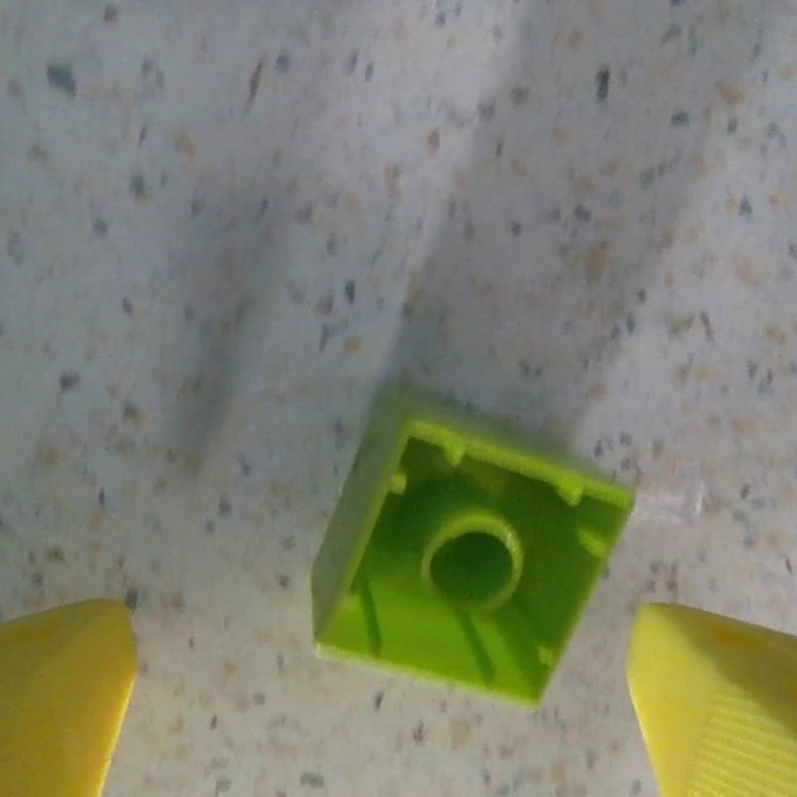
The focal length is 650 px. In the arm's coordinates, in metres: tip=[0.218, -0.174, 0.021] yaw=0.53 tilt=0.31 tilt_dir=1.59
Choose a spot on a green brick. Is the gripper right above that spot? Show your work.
Green brick: pixel (462, 550)
Going straight down, the gripper lands at: (378, 635)
Offset right in the image ≈ 0.011 m
Offset up in the image ≈ 0.013 m
Image right, in the arm's axes = (cos(yaw), sin(yaw)) = (cos(0.53), sin(0.53)) = (0.863, 0.506)
Image up, in the arm's axes = (-sin(yaw), cos(yaw)) = (-0.506, 0.863)
Move = offset right · image right + offset up · image up = 0.011 · (0.863, 0.506) + 0.013 · (-0.506, 0.863) = (0.003, 0.017) m
Target = tip + move = (0.218, -0.174) + (0.003, 0.017) = (0.221, -0.157) m
Length of the move = √(0.003² + 0.017²) = 0.017 m
Lined up (within 0.02 m)? 0.017 < 0.02, so yes
